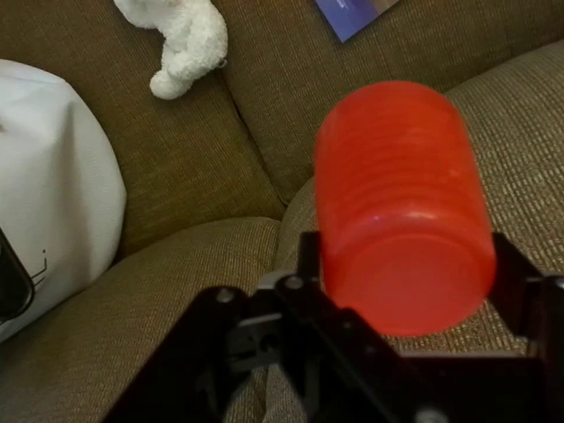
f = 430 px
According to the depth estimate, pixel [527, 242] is 26.6 centimeters from the camera.
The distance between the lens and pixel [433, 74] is 51.7 centimeters.
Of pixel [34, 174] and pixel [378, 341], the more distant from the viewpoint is pixel [34, 174].
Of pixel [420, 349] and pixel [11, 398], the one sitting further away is pixel [11, 398].
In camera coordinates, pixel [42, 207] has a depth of 49.5 centimeters.
